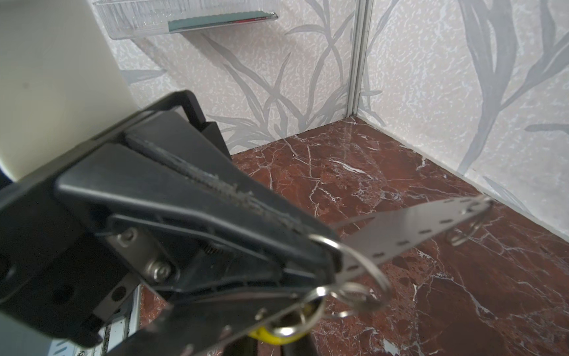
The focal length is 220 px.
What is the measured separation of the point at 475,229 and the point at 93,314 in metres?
0.543

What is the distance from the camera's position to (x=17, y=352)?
0.316m

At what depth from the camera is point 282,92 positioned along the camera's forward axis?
28.23 inches

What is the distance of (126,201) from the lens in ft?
0.185

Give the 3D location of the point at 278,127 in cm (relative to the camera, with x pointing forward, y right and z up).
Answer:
(77.7, -2.6, 16.7)

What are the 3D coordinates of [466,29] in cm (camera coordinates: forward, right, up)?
(48.6, 37.2, 28.7)

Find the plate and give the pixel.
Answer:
(419, 227)

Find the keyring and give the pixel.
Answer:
(360, 278)

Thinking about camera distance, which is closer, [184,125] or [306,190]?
[184,125]

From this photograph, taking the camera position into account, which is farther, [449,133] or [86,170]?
[449,133]

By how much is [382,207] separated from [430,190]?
0.123m

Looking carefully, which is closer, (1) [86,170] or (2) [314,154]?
(1) [86,170]

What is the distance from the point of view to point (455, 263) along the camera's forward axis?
1.315ft

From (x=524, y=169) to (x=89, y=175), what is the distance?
2.201ft

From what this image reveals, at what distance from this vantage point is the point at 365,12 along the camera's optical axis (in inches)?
26.16

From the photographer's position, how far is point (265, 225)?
0.055 m

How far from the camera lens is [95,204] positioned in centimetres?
6.2

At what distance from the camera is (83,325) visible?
81 millimetres

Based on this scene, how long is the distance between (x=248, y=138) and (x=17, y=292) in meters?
0.711
